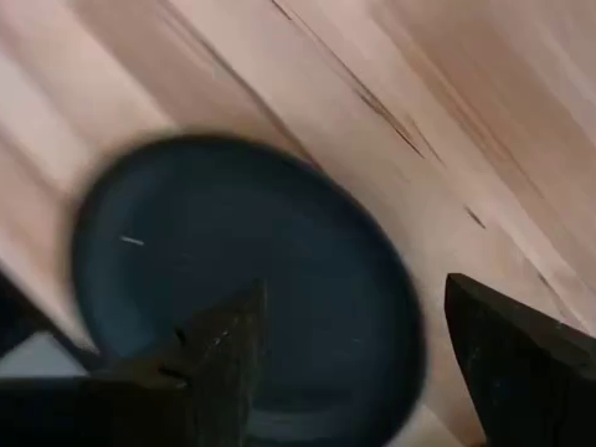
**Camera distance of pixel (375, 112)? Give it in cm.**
17.1

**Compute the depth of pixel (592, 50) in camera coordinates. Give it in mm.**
137

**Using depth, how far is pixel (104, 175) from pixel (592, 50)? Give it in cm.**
23.5

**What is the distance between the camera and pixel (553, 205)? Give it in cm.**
16.1

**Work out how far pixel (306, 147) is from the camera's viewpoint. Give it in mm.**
187

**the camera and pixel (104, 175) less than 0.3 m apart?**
yep

